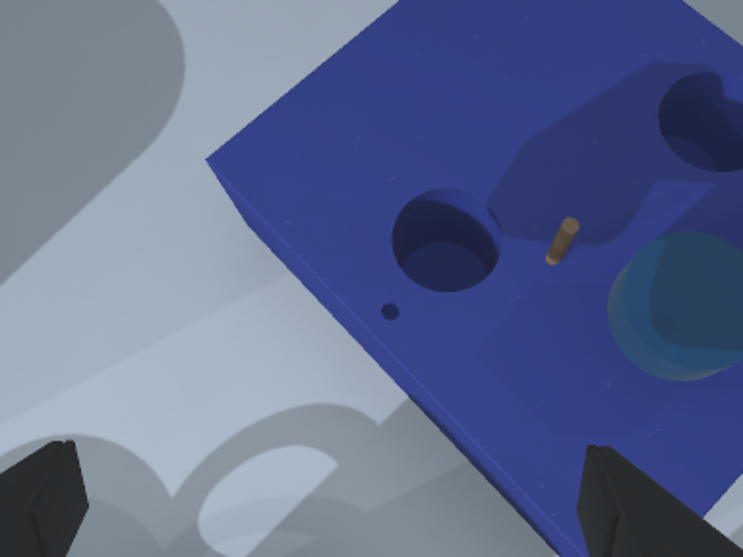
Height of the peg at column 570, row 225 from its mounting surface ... 2.9cm
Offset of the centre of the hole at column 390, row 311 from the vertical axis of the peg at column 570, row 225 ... 5.3cm
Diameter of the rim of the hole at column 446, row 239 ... 3.5cm
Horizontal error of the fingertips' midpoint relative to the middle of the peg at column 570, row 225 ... 8.9cm
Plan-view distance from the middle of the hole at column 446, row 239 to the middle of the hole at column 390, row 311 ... 2.9cm
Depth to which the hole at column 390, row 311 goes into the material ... 0.5cm
